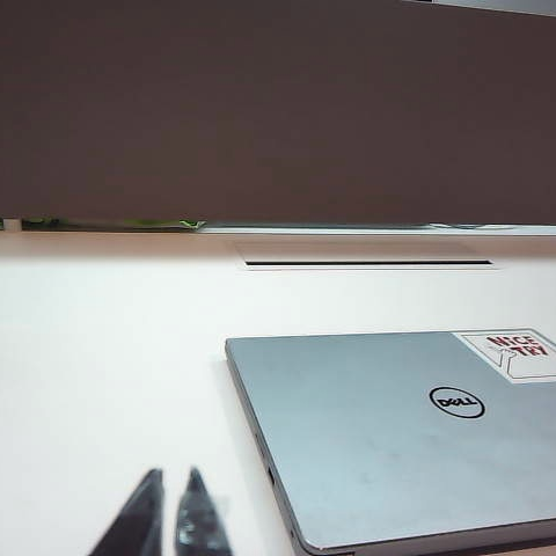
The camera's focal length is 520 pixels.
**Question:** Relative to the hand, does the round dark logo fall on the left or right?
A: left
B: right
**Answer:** B

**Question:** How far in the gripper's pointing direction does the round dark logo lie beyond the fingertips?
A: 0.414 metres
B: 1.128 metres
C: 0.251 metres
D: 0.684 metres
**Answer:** C

